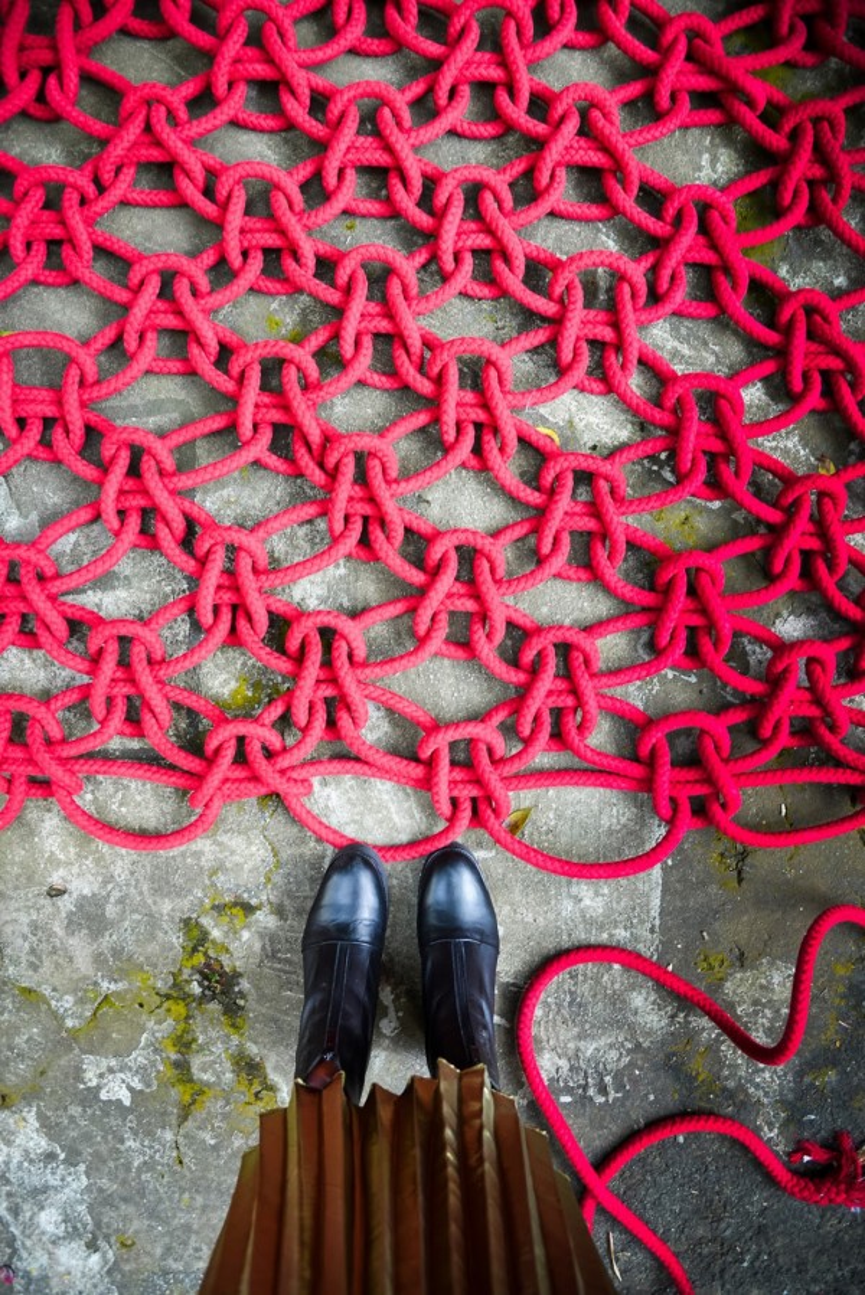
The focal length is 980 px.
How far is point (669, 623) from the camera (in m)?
1.003
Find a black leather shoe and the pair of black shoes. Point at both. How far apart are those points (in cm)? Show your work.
Black leather shoe: pixel (343, 970), depth ≈ 100.5 cm
Pair of black shoes: pixel (362, 960), depth ≈ 101.5 cm
Gap across the image ≈ 2.0 cm
Depth gap = 101.5 - 100.5 = 1.0 cm
Straight-line distance = √(gap across the image² + depth gap²) = √(2.0² + 1.0²) = 2.2 cm
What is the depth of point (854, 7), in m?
1.025
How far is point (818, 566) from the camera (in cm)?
101.8
